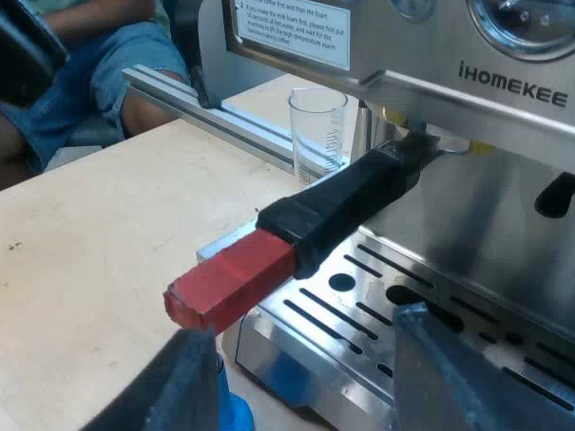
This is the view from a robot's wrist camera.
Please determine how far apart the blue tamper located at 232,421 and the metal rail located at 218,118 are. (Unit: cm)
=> 40.9 cm
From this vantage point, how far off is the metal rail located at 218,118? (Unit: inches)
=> 26.9 in
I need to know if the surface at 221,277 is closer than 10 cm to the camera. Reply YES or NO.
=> NO
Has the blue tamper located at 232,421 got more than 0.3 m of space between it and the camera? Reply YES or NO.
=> YES
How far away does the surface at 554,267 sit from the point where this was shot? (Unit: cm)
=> 34.8 cm
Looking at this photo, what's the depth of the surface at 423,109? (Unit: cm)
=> 23.1 cm
